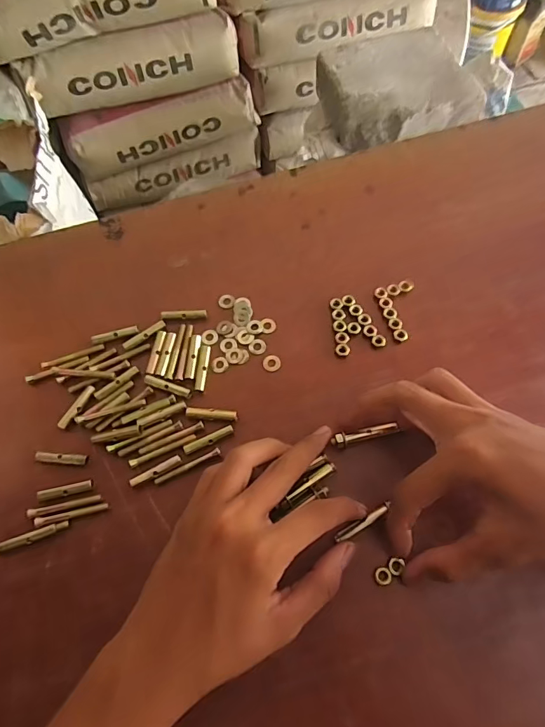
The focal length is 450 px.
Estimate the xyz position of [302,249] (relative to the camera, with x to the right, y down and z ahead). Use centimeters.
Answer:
(2.6, -9.9, 39.2)

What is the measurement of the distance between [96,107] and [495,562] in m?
0.980

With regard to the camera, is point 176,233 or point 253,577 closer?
point 253,577

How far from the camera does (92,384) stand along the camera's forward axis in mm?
340

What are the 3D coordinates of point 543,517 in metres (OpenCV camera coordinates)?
(0.134, 0.076, 0.223)

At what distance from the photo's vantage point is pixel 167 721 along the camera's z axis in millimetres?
225

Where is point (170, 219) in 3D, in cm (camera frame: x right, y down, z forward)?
(-9.3, -13.2, 41.3)

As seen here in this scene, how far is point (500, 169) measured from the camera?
419 mm

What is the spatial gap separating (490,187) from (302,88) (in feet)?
2.332

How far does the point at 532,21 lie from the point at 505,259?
1583 millimetres

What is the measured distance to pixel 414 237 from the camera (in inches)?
15.53

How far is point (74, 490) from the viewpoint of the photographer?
1.007 feet

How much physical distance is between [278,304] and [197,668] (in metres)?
0.250

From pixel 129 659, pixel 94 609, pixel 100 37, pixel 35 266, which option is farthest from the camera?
pixel 100 37

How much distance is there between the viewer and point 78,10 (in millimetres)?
725

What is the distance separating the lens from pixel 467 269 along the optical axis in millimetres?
377

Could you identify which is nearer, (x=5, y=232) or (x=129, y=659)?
(x=129, y=659)

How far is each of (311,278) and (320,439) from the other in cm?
14.3

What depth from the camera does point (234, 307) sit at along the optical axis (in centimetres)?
36.9

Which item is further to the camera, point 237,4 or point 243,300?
point 237,4

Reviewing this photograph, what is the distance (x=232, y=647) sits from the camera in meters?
0.234

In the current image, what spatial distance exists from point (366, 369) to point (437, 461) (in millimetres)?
107

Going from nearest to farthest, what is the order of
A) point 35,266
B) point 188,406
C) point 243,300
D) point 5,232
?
point 188,406 → point 243,300 → point 35,266 → point 5,232
